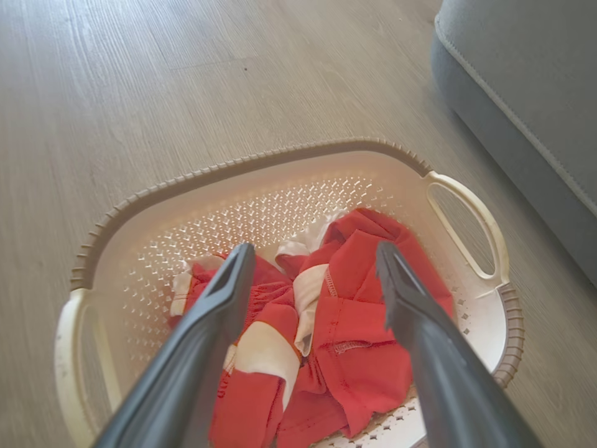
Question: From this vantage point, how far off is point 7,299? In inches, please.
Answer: It's about 12.7 in away.

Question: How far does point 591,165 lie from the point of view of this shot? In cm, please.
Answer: It's about 31.6 cm away.

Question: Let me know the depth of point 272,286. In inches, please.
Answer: It's 12.5 in away.

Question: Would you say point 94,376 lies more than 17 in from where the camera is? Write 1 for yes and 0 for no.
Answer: 0

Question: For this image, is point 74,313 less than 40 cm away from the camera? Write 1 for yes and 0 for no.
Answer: 1

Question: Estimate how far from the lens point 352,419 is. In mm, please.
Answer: It's about 230 mm away.

